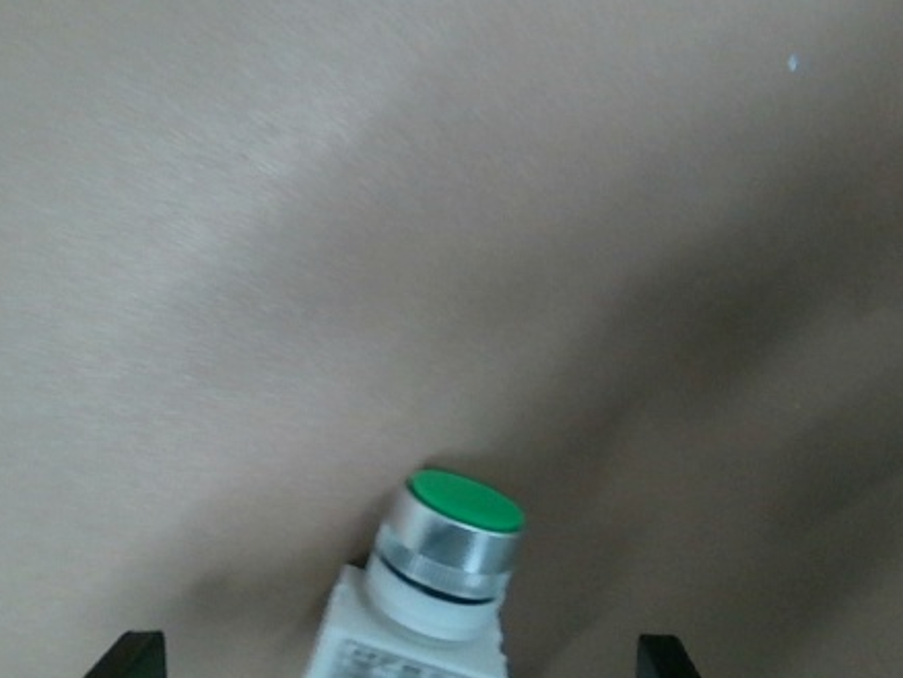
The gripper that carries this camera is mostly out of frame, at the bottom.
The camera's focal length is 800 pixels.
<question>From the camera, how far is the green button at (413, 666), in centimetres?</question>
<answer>About 15.5 cm.</answer>
